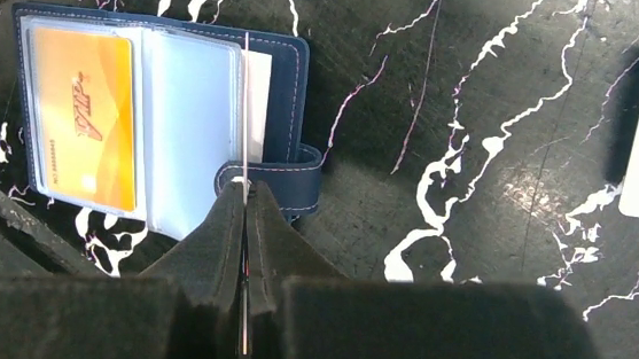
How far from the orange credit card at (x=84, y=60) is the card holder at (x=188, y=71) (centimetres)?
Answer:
5.6
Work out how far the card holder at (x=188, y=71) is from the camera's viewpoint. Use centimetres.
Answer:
20.2
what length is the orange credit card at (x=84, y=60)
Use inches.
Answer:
3.3
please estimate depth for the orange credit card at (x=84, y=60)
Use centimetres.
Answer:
22.6
